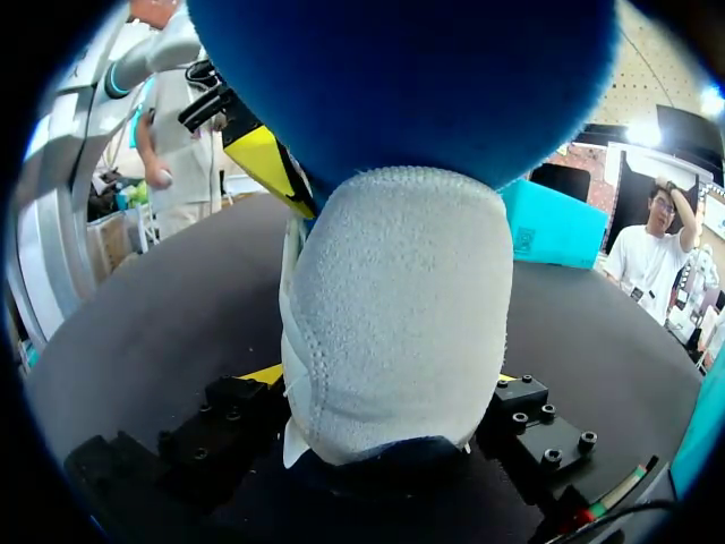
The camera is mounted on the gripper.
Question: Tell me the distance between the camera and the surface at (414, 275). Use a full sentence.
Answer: The z-distance from the camera to the surface at (414, 275) is 5 cm.

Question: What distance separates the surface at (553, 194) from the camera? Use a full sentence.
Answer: Along the camera's viewing axis, the surface at (553, 194) is 31 cm out.

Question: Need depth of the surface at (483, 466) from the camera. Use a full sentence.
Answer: The scene depth at the surface at (483, 466) is 9 cm.

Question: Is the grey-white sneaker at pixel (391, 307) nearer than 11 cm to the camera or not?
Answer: yes

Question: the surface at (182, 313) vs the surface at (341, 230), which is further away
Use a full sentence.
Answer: Of the pair the surface at (182, 313) and the surface at (341, 230), the one farther out is the surface at (182, 313).

